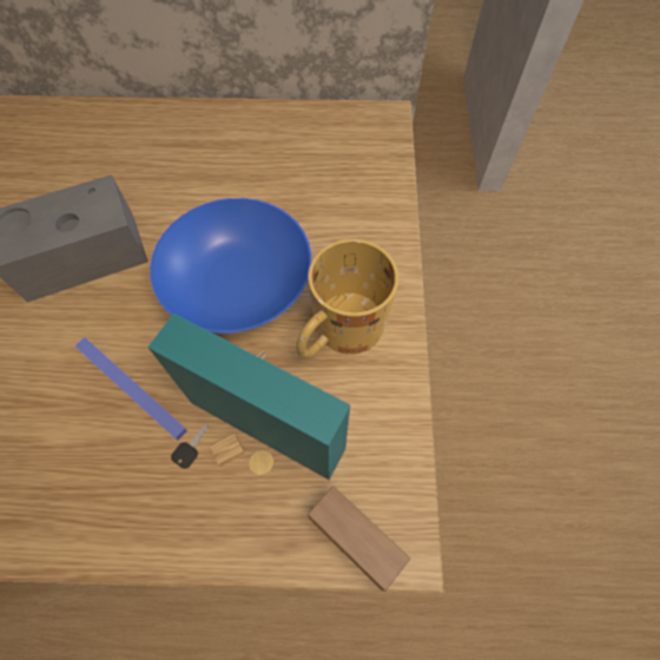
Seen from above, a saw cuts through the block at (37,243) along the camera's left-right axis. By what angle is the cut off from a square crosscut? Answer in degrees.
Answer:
67
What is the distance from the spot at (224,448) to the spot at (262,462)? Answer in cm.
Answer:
4
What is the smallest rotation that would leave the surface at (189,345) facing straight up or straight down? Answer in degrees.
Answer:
0
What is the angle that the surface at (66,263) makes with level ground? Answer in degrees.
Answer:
90
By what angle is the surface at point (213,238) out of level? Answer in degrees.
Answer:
37
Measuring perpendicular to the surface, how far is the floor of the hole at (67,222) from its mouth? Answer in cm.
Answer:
1
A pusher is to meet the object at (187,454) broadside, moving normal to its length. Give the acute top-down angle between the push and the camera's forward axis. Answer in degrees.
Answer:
57
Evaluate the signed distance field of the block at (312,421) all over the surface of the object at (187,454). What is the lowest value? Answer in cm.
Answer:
1
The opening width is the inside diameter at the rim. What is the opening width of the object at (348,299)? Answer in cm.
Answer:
8
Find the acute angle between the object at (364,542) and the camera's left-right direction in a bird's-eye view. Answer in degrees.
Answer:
42
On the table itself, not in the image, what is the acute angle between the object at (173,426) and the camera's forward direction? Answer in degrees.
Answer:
50
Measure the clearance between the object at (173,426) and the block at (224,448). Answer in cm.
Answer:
3
